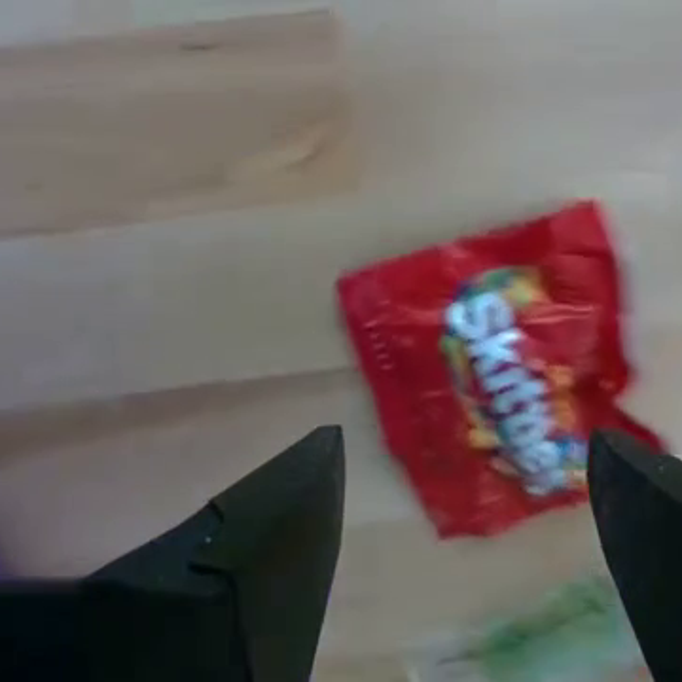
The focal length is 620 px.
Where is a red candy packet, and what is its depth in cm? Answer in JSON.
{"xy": [480, 315], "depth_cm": 15.0}
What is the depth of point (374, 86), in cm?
14.6
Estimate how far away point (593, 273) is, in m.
0.149
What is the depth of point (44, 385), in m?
0.160
